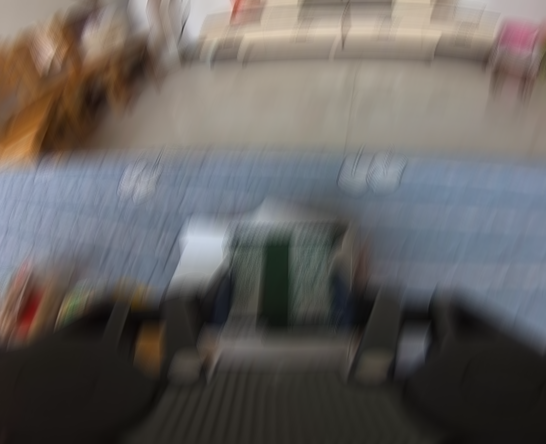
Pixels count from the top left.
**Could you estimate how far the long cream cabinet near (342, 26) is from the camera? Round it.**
about 1.8 meters

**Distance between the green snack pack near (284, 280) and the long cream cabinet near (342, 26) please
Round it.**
about 2.2 meters

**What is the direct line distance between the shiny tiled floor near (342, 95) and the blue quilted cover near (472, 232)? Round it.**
about 1.5 meters

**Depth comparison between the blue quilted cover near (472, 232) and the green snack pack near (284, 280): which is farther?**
the blue quilted cover

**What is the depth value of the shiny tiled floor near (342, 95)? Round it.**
about 1.6 meters

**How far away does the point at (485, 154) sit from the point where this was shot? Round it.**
about 1.1 meters

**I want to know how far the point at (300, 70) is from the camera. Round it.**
about 1.9 meters

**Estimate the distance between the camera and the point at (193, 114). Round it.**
about 1.7 meters

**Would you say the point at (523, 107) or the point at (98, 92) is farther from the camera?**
the point at (98, 92)

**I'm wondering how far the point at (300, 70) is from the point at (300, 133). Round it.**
about 0.8 meters

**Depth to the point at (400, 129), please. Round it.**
about 1.3 meters

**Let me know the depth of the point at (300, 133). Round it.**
about 1.4 meters

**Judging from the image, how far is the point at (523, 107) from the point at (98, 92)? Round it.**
about 2.9 meters

